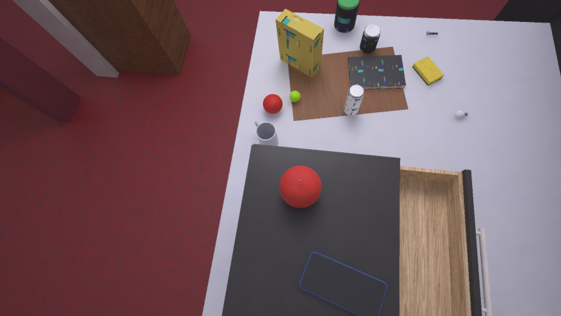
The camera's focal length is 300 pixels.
What's the as-the-crow-flies distance from the can seen at (354, 100) to the ball seen at (295, 96)? Round it. -> 9 in.
how about the can seen at (354, 100), is it farther than 30 in from the camera -> Yes.
Work out which of the ball seen at (295, 96) and the spot at pixel (273, 217) is closer to the camera. -> The spot at pixel (273, 217).
Estimate, in the real 3D scene, the distance from the book seen at (377, 72) to the spot at pixel (446, 124). Round it. -> 13 in.
What is the depth value of the box seen at (300, 42)? Round it. -> 41 in.
Estimate the camera's range to the spot at pixel (543, 117). Round it. -> 42 in.
Of the spot at pixel (377, 158) and the book seen at (377, 72), which one is farther from the camera? -> The book seen at (377, 72).
From where the camera is, is the spot at pixel (337, 158) the more distant one compared to the spot at pixel (118, 182)? -> No.
